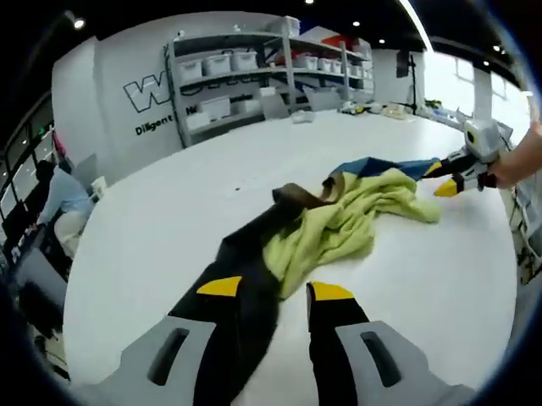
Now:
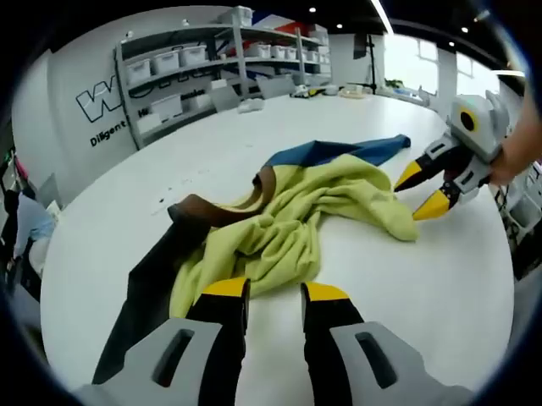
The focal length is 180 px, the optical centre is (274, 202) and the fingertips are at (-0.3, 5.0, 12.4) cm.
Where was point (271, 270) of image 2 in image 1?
[346, 240]
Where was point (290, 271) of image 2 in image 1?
[358, 242]
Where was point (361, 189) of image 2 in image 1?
[403, 194]
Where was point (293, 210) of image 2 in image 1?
[359, 205]
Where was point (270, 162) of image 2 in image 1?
[339, 170]
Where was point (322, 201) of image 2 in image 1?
[378, 202]
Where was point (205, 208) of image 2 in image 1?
[301, 194]
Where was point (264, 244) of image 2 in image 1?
[342, 223]
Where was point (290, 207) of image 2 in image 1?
[356, 203]
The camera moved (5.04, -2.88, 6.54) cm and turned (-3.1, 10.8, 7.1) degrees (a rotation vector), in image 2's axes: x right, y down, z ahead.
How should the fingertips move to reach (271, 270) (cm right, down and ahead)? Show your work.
In image 1: (346, 240)
Lens distortion: small
With the camera's turn undone = (346, 240) rotated by (3.1, -10.8, -7.1) degrees = (312, 222)
Shift in y = 222 - 270 = -48 px
Pixels from centre = 222 - 202 = 20 px
Depth = (focal length × move down - pixels from centre × move ahead) / shift = (180 × (-2.88) - 20 × 6.54) / (-48) = (-518.4 - 130.8) / (-48) = -649.2 / (-48) = 13.5 cm
Right of the camera ≈ -0.3 cm
Down from the camera ≈ 5.4 cm
Offset = (right, down, depth) - fingertips = (-0.3, 5.4, 13.5) - (-0.3, 5.0, 12.4) = (0.0, 0.4, 1.1) cm
Between the fingers? maybe
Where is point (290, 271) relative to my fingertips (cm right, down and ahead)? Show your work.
In image 1: (358, 242)
Lens distortion: small
With the camera's turn undone = (358, 242) rotated by (3.1, -10.8, -7.1) degrees = (322, 222)
Shift in y = 222 - 271 = -49 px
Pixels from centre = 222 - 202 = 20 px
Depth = (focal length × move down - pixels from centre × move ahead) / shift = (180 × (-2.88) - 20 × 6.54) / (-49) = (-518.4 - 130.8) / (-49) = -649.2 / (-49) = 13.2 cm
Right of the camera ≈ 1.2 cm
Down from the camera ≈ 5.4 cm
Offset = (right, down, depth) - fingertips = (1.2, 5.4, 13.2) - (-0.3, 5.0, 12.4) = (1.5, 0.4, 0.8) cm
Between the fingers? maybe
